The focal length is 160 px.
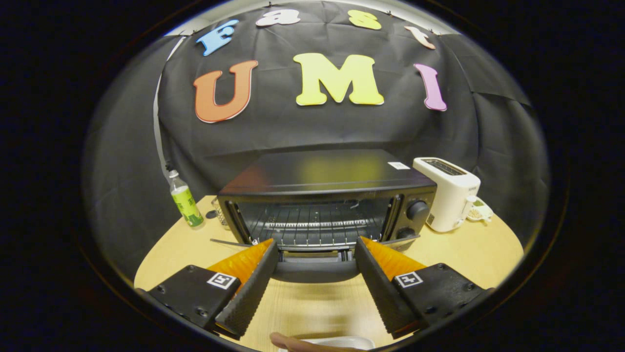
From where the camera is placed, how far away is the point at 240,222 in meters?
0.23

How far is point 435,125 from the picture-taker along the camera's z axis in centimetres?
54.6

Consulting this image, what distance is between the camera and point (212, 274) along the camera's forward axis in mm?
64

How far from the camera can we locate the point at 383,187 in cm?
18.8

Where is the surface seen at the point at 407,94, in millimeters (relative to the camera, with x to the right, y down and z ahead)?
(389, -428, 500)

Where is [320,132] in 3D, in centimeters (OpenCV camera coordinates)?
(1.5, -20.1, 54.3)

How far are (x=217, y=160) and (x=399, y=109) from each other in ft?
2.52

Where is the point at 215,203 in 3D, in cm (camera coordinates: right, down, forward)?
(-25.9, 6.1, 34.9)

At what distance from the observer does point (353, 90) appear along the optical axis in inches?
19.88

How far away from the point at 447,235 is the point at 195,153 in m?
0.94

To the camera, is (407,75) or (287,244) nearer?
(287,244)

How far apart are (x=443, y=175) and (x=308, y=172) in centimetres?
28.7

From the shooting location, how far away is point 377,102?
0.52 metres

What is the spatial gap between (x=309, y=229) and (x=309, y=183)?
164 mm

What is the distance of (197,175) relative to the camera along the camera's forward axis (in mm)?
572

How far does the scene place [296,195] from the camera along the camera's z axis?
18.9cm

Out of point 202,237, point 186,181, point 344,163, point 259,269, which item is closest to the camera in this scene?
point 259,269

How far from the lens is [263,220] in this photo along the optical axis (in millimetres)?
332

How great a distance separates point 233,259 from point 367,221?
0.975 feet

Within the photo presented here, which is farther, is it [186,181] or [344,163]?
[186,181]

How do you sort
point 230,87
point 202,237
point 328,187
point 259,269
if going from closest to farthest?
point 259,269 < point 328,187 < point 202,237 < point 230,87

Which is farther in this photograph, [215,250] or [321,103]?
[321,103]

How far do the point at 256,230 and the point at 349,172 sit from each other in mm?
218
